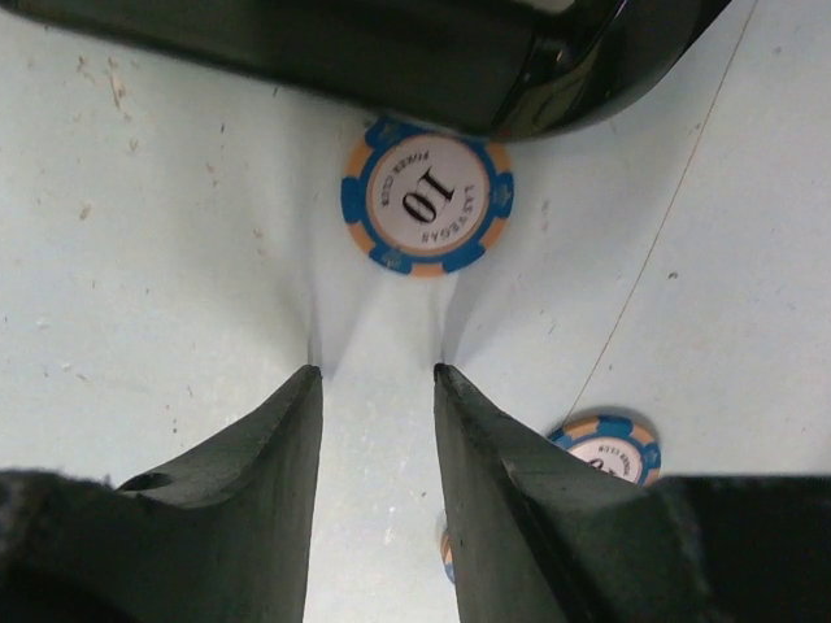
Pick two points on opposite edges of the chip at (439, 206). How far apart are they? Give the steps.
Real span ≈ 4.0 cm
Endpoints: (341, 183), (506, 222)
Span in the image = √((506 - 341)² + (222 - 183)²) = 170 px
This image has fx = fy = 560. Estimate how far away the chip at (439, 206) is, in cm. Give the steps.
Distance from the camera = focal length · real span / span in the image = 560 · 4.0 / 170 = 13.2 cm
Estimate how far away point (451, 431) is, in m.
0.115
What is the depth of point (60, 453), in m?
0.160
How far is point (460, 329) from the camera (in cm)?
14.7
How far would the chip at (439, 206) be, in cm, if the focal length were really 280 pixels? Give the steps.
Distance from the camera = focal length · real span / span in the image = 280 · 4.0 / 170 = 6.6 cm
